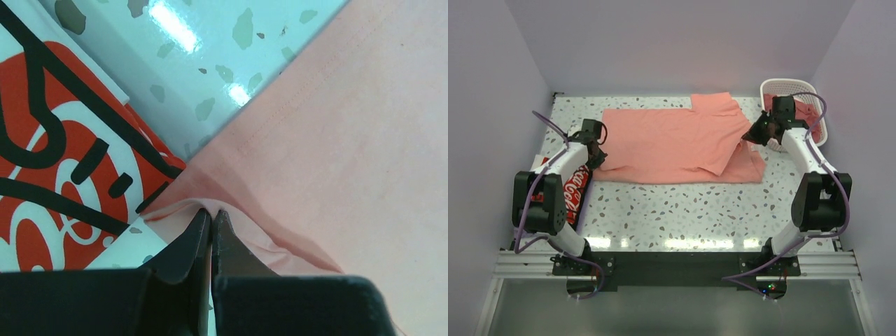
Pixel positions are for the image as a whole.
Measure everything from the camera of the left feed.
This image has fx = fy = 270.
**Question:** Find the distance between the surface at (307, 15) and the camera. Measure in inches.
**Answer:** 6.6 in

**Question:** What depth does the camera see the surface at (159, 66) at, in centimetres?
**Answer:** 16.7 cm

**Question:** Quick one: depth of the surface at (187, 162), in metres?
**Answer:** 0.188 m

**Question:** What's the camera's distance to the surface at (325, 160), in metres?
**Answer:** 0.200 m

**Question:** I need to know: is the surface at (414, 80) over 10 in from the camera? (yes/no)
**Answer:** no

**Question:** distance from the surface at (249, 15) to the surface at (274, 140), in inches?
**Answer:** 3.2 in

